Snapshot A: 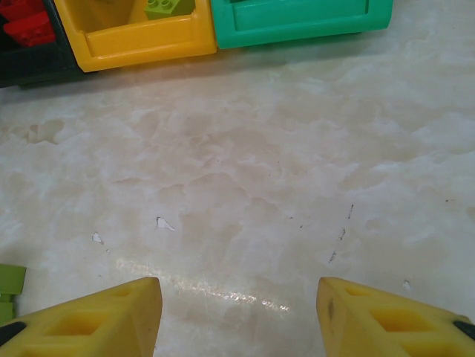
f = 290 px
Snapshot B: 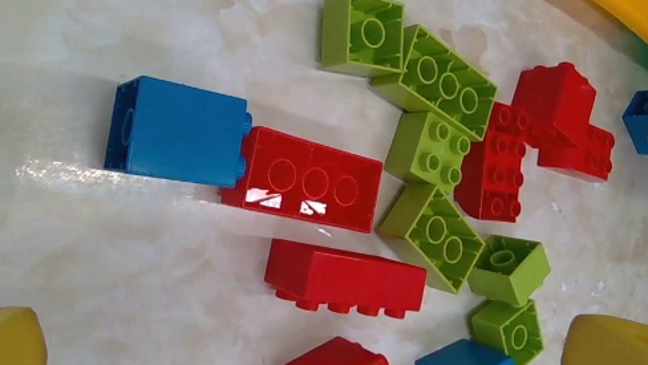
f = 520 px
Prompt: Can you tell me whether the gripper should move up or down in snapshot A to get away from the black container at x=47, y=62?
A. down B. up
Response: A.

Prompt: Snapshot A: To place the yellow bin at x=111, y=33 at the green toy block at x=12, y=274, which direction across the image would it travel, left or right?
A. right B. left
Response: B.

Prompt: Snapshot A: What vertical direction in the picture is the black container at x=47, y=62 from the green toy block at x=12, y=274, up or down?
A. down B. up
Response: B.

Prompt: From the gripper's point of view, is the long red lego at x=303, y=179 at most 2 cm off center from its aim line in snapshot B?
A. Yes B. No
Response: B.

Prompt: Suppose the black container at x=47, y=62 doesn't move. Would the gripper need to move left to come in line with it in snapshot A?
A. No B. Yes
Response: B.

